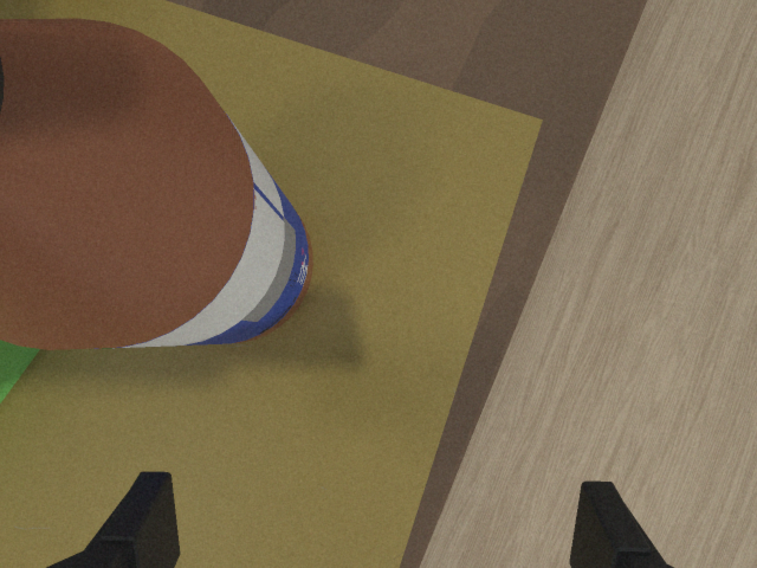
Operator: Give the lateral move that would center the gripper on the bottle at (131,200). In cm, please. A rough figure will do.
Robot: 4 cm to the left.
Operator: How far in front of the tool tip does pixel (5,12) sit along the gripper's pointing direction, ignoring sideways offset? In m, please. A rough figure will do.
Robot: Close to 0.16 m.
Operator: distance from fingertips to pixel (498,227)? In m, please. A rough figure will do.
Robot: Approximately 0.14 m.
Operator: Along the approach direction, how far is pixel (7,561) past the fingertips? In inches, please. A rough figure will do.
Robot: It's 3 in.
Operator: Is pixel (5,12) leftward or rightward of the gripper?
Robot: Looks like left.
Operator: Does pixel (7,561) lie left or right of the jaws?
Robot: Left, I think.
